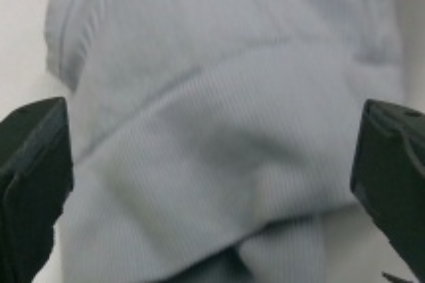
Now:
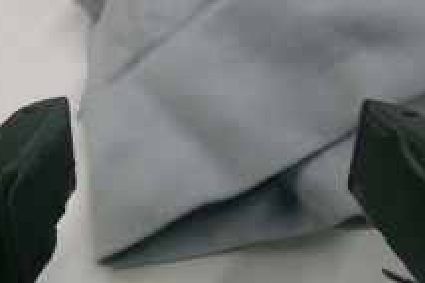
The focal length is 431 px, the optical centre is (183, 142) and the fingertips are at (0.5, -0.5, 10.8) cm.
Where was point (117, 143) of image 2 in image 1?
[81, 224]
